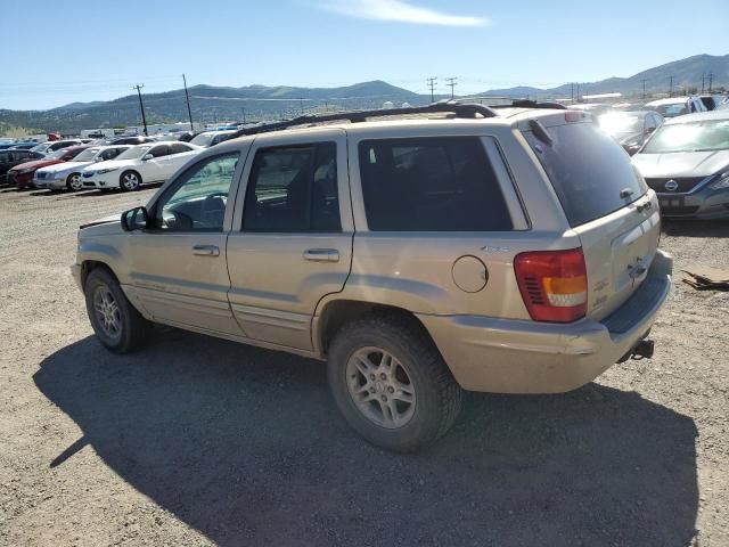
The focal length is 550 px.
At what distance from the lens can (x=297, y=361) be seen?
4.59 meters

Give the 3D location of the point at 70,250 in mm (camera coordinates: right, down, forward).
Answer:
(-5401, -428, 10156)

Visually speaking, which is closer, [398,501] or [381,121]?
[398,501]

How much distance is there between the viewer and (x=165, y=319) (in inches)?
178

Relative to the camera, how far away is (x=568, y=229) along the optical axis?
2635mm

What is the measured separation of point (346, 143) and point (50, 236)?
35.1 feet

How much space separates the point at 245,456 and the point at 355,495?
792mm

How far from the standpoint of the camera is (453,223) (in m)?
2.85

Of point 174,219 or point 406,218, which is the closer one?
point 406,218

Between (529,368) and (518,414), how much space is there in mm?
957

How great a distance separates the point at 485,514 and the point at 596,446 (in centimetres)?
90

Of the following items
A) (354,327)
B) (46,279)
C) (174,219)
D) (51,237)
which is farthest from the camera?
(51,237)

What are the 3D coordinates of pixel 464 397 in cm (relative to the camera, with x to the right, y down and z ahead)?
(68, 85, 380)

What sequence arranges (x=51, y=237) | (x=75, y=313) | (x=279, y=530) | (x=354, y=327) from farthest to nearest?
(x=51, y=237) > (x=75, y=313) > (x=354, y=327) > (x=279, y=530)

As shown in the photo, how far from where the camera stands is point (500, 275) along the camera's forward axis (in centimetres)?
268

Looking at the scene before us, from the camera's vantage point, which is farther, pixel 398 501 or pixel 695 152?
pixel 695 152

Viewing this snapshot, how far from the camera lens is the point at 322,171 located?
3.40m

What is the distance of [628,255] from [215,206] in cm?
276

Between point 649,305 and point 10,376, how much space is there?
506 cm

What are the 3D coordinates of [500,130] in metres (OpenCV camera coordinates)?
(0.69, -0.72, 2.80)

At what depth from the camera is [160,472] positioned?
10.7 feet

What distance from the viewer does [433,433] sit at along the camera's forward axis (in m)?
3.06

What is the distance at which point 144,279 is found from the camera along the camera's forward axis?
14.8 ft
